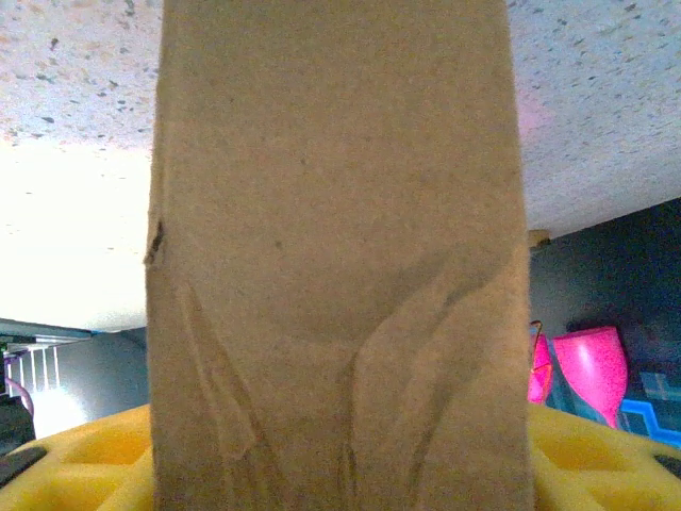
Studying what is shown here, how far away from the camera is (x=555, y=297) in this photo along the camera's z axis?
66.3 cm

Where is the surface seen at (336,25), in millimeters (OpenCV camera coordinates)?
(-1, -32, 57)

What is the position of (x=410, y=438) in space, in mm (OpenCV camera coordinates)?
(9, 25, 55)

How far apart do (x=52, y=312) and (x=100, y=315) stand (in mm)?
89

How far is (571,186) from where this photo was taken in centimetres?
30.6

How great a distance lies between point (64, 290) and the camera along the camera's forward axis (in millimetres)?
311

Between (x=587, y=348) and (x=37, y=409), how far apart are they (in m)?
0.917

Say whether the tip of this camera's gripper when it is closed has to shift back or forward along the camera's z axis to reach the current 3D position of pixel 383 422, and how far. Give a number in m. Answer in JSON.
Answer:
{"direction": "back", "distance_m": 0.037}

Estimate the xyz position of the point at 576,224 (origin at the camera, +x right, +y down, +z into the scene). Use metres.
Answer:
(0.298, -0.039, 0.520)

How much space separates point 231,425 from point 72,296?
1.173 ft

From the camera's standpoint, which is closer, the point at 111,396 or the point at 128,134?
the point at 128,134

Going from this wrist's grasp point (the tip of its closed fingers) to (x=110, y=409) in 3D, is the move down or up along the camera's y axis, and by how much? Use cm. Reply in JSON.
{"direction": "down", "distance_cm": 25.8}

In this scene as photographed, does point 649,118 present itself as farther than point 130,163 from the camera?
Yes

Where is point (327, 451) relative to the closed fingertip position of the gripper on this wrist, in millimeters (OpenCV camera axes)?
(-3, -7, -36)

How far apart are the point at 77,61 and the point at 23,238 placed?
0.137 m

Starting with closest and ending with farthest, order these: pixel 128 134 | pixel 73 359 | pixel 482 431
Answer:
pixel 482 431 < pixel 128 134 < pixel 73 359

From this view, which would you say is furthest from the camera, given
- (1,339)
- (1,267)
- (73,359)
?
(73,359)

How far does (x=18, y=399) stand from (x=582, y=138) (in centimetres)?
61.6

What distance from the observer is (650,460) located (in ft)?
0.198

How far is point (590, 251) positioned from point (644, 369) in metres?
0.169

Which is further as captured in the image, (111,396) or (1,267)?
(111,396)

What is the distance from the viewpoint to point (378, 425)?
5.6cm

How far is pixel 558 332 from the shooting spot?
2.187 feet

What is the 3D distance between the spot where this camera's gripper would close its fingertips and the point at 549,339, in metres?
0.691

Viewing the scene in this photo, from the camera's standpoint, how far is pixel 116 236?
8.34 inches

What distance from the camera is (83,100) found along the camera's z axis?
10.1 centimetres

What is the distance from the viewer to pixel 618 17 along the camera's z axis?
0.111 m
